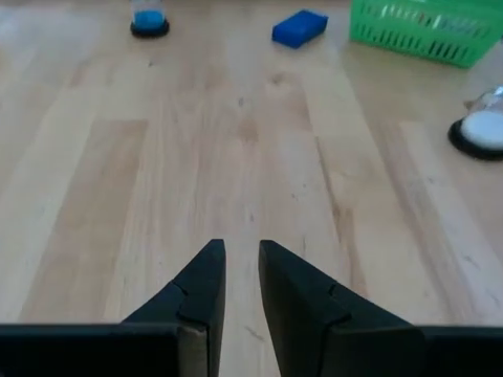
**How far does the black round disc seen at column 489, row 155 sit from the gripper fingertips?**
It's 0.255 m.

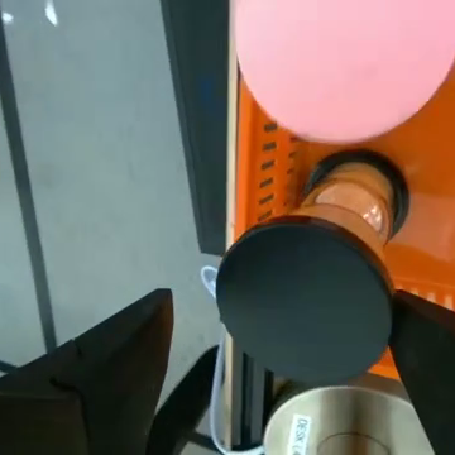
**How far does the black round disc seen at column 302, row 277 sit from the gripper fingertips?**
It's 0.024 m.

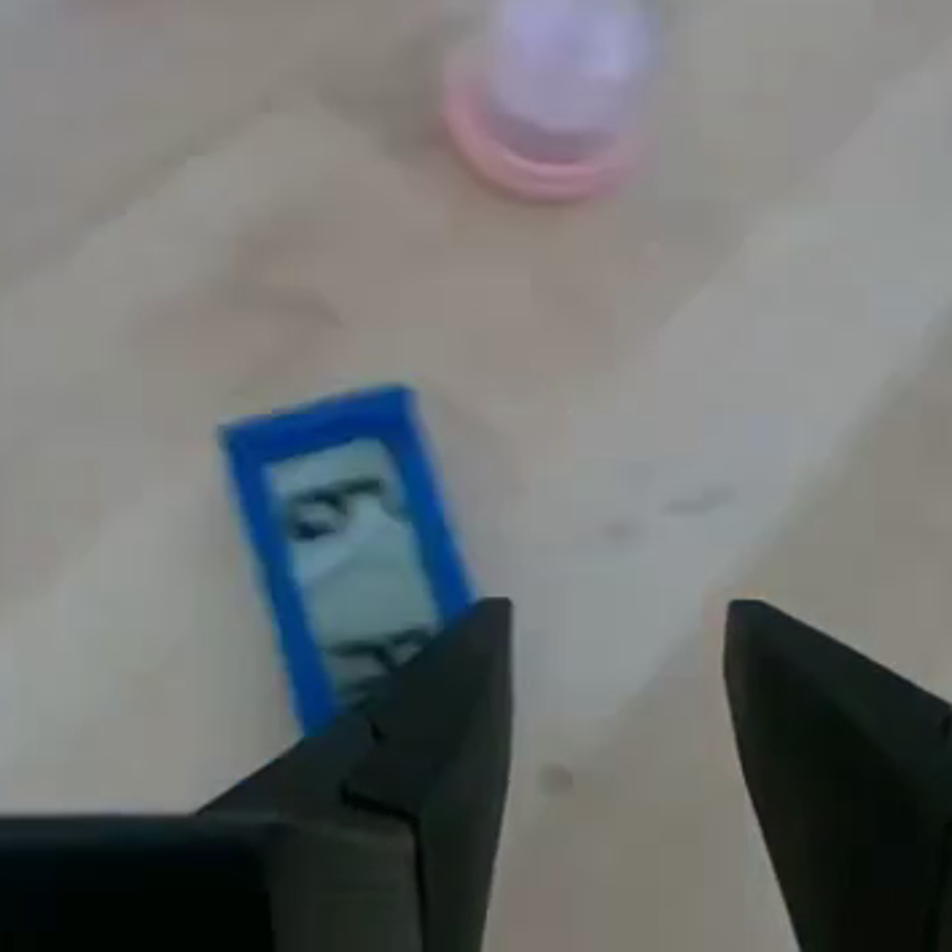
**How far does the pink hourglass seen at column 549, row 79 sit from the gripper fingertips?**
It's 0.119 m.

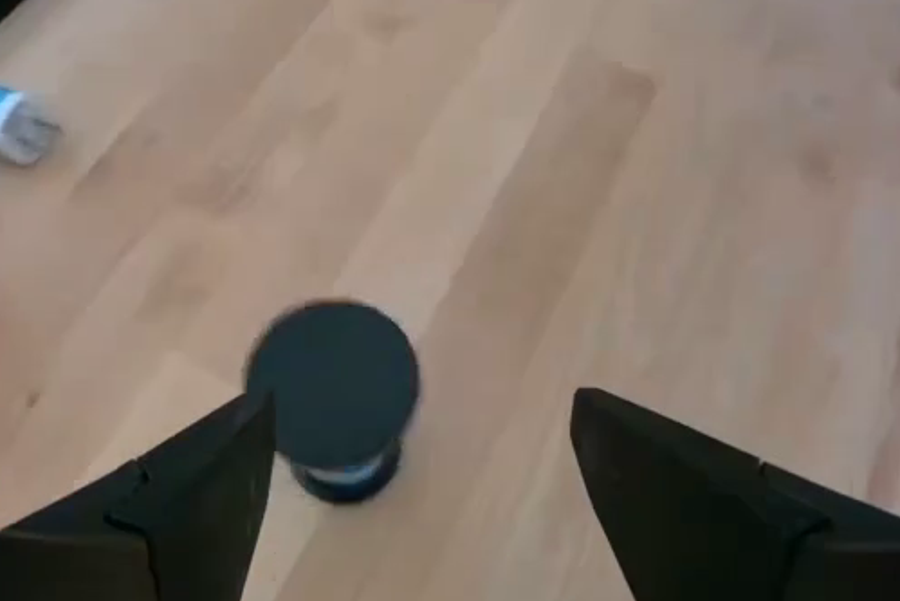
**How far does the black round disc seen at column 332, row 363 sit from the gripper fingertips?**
It's 0.047 m.

